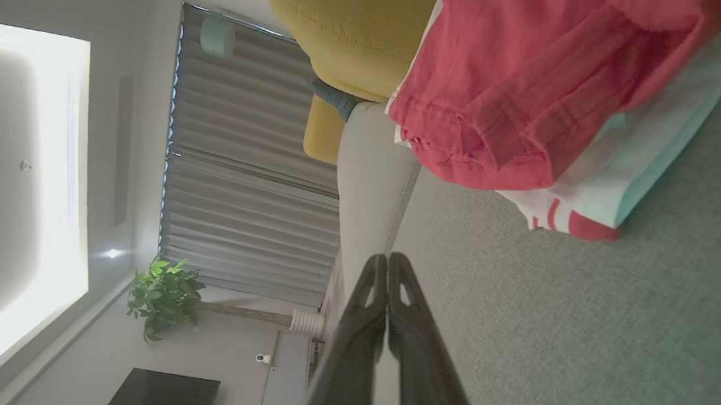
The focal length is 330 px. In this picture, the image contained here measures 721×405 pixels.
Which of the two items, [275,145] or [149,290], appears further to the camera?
[275,145]

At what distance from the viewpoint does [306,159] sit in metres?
3.914

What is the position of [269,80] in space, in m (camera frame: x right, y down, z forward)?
(-0.949, -1.267, 3.685)

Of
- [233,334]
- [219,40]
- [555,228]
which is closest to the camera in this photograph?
[555,228]

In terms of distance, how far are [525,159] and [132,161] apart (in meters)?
4.314

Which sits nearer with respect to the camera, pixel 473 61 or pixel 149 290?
pixel 473 61

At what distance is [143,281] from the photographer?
3.305 metres

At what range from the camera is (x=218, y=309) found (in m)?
3.656

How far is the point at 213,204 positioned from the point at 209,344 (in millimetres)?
1580

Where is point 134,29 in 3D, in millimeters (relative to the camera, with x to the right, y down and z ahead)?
(-2063, -1574, 3265)

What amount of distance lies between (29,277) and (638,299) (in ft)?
11.843

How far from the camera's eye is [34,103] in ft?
7.713

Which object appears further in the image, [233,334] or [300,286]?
[300,286]

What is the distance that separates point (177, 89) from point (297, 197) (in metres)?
1.633

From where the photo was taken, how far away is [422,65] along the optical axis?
22.0cm

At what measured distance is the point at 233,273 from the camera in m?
4.235

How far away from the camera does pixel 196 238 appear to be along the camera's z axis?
408.6 centimetres

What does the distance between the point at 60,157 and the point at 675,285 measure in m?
3.521

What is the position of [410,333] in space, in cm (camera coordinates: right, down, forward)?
(1.1, 2.9, 6.9)

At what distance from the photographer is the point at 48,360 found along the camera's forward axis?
262.9cm

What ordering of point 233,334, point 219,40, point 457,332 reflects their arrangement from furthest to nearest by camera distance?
1. point 233,334
2. point 219,40
3. point 457,332

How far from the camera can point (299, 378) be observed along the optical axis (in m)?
2.780

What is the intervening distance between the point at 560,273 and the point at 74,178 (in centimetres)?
355.9
